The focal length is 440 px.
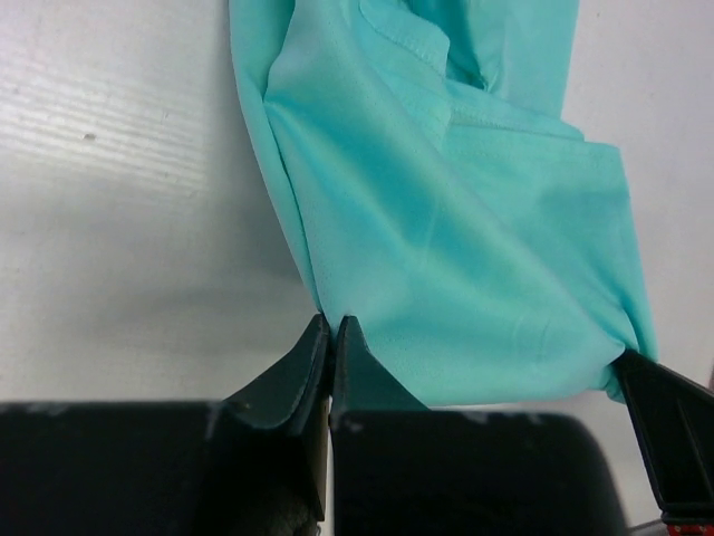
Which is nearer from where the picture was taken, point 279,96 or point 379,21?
point 279,96

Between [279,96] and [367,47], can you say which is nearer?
[279,96]

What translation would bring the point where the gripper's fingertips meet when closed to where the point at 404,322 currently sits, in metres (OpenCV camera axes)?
(0.024, 0.003, 0.024)

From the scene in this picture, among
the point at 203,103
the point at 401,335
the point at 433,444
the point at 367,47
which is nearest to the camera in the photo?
the point at 433,444

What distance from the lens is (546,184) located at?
271mm

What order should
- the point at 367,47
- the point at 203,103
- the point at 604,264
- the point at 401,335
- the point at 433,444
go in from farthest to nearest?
the point at 604,264, the point at 367,47, the point at 203,103, the point at 401,335, the point at 433,444

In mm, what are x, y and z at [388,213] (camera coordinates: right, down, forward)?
(15, -25, 196)

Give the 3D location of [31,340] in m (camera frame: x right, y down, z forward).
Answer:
(-0.132, 0.028, 0.177)

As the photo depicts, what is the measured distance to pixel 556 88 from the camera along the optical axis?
12.11 inches

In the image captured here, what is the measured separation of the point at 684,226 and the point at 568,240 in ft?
0.875

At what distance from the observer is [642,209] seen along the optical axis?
391 mm

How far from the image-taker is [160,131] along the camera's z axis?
7.34 inches

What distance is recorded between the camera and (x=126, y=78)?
0.582 feet

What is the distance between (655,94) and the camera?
0.372 metres

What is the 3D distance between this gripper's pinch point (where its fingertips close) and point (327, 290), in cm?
1.2

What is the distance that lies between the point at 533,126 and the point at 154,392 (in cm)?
27.0

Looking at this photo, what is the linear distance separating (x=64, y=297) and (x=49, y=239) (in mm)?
24

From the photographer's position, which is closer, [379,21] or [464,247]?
[464,247]

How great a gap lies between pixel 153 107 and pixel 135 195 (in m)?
0.038

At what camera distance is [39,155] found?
0.548 feet

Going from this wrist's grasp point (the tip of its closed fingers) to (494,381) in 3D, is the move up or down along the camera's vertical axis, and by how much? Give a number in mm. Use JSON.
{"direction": "down", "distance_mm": 32}

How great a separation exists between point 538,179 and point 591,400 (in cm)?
24.2

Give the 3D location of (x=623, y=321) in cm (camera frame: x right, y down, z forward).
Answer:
(14.6, 2.7, 23.6)

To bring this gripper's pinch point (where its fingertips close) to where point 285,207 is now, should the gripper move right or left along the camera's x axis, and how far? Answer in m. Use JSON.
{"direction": "left", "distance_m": 0.024}

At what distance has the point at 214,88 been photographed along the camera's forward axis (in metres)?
0.195

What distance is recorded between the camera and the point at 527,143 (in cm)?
27.0

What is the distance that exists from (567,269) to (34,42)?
0.894 feet
